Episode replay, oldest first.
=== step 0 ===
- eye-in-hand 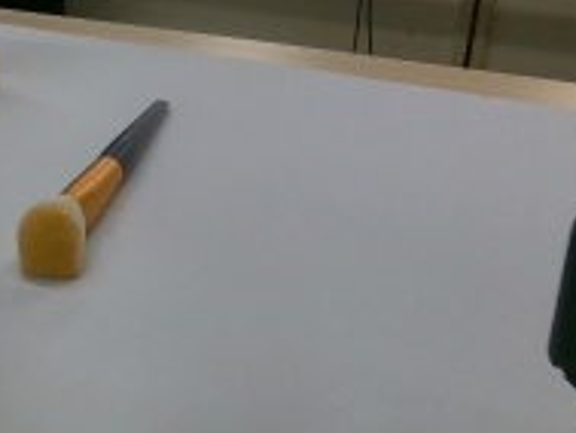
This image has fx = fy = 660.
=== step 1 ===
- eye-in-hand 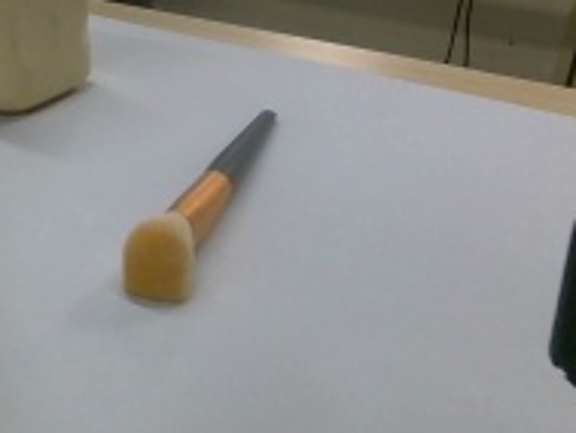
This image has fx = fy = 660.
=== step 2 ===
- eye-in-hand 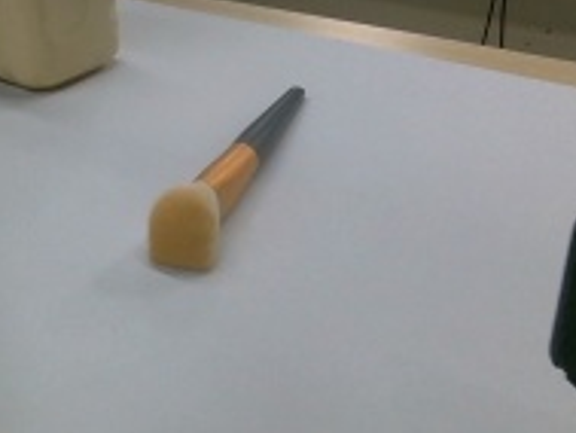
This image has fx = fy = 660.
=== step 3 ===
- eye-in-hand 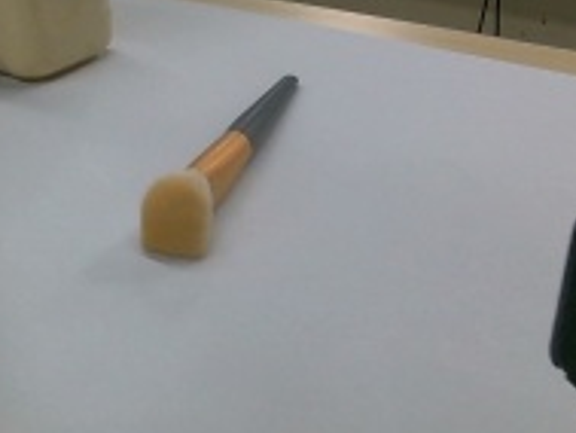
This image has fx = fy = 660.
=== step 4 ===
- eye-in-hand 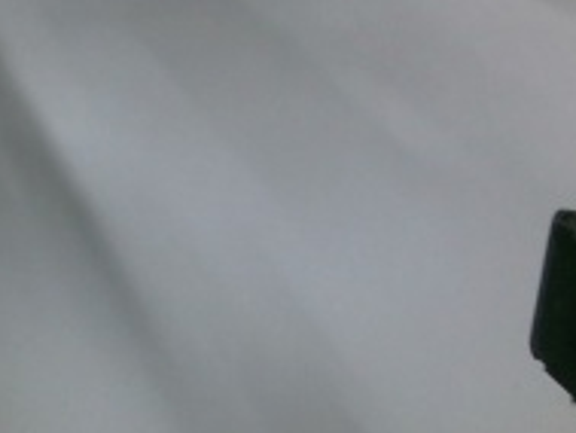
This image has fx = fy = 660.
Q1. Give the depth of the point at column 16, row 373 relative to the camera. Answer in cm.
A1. roughly 17.9 centimetres

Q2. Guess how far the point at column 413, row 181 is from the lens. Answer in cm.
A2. roughly 21.5 centimetres

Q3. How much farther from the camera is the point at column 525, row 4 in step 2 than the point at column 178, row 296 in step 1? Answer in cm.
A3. 118.2 centimetres

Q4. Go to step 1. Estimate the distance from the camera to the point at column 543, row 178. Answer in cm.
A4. roughly 35.4 centimetres

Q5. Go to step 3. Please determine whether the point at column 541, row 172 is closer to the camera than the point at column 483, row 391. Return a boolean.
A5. false

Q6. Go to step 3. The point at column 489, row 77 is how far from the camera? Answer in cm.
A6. roughly 40.9 centimetres

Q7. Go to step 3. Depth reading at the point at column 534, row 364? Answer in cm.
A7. roughly 22.1 centimetres

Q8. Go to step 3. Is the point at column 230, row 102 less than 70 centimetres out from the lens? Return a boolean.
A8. true

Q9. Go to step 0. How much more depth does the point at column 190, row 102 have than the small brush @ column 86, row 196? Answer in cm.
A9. roughly 13.1 centimetres

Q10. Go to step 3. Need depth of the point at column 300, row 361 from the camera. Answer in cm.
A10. roughly 21.5 centimetres

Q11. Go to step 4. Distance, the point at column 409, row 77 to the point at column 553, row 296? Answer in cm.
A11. roughly 15.9 centimetres

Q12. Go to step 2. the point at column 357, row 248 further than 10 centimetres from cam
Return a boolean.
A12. true

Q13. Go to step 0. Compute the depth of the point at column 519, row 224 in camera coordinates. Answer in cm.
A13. roughly 31.2 centimetres

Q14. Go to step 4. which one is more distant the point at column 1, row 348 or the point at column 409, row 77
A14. the point at column 409, row 77

